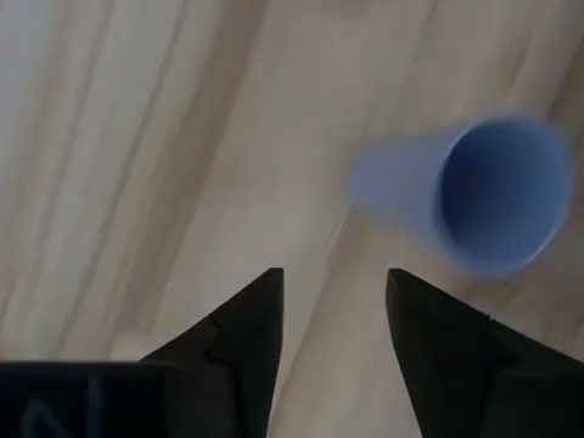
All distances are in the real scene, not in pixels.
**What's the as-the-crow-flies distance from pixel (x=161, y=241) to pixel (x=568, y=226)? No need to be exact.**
approx. 14 in

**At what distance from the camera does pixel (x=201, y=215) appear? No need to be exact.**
approx. 11 in

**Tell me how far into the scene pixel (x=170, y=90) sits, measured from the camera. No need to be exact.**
approx. 10 in

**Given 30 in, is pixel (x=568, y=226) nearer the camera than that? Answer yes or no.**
yes

